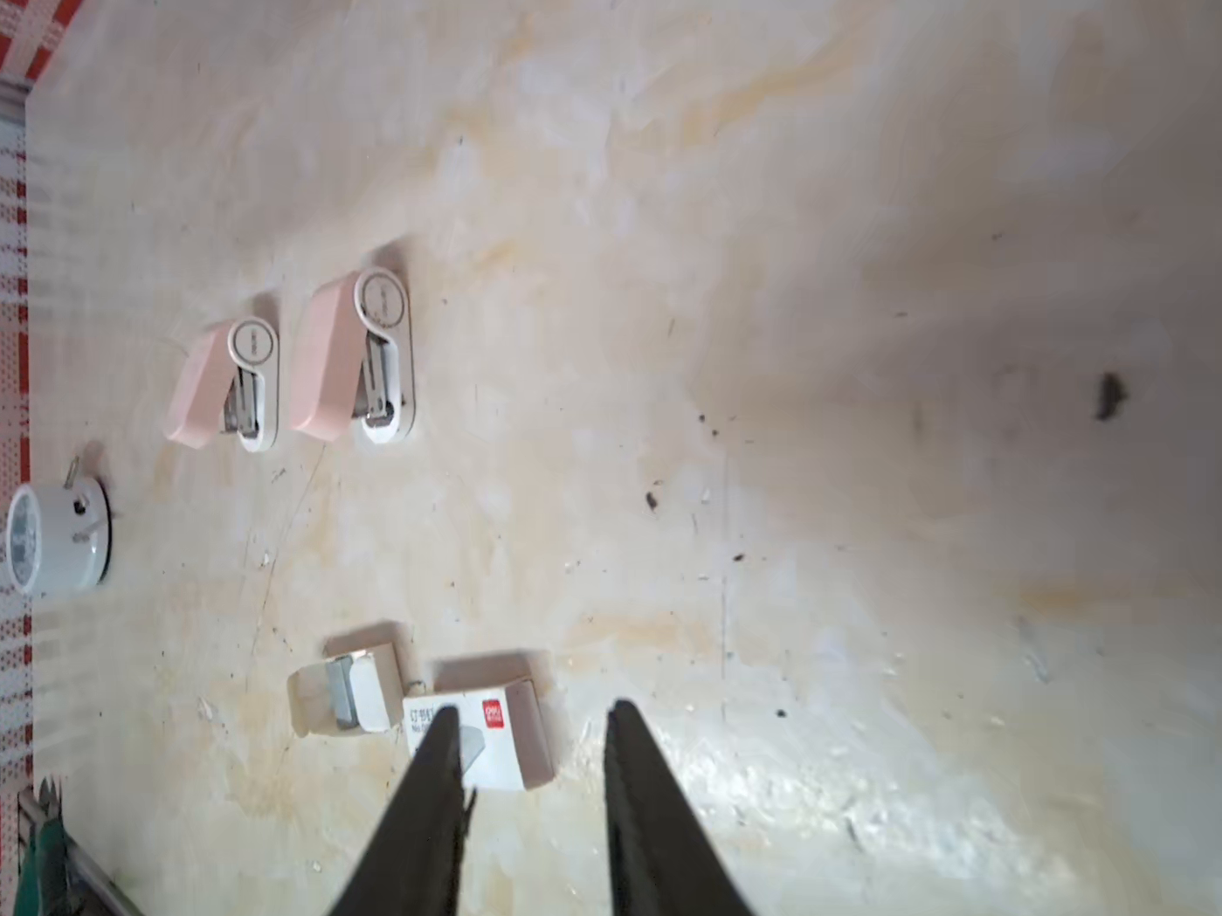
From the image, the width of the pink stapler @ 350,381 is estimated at 4.5 cm.
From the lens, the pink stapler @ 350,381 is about 22.6 cm away.
